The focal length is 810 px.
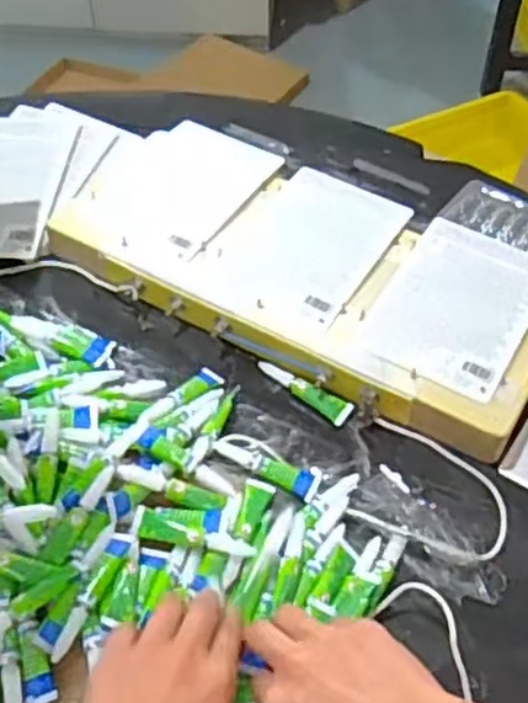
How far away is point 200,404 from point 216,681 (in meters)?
0.237

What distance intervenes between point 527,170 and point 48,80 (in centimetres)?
150.1

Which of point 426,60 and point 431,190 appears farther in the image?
point 426,60

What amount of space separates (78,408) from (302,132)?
1.432 ft

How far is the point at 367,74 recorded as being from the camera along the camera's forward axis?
237.8cm

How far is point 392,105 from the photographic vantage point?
2.214 meters

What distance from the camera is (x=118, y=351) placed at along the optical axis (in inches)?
25.98

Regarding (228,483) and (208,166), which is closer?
(228,483)

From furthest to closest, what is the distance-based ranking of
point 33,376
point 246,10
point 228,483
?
point 246,10 > point 33,376 > point 228,483

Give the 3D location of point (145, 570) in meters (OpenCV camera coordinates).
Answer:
(-0.076, 0.141, 0.531)

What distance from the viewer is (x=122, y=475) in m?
0.549

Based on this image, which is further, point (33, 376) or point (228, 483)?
point (33, 376)

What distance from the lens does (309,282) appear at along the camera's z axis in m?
0.659

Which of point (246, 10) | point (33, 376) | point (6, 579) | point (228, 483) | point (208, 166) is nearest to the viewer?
point (6, 579)

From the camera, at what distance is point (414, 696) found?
1.279 ft

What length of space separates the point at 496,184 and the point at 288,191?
0.697 feet

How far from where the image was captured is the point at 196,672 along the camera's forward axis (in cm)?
41.5

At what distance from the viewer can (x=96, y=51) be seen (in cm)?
239.6

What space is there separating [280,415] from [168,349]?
0.366 feet

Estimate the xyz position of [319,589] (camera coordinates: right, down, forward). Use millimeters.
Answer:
(36, 152, 522)

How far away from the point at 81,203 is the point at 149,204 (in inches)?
2.44

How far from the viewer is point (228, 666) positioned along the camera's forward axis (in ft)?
1.393

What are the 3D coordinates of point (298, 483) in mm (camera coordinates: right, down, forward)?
(25, 93, 575)
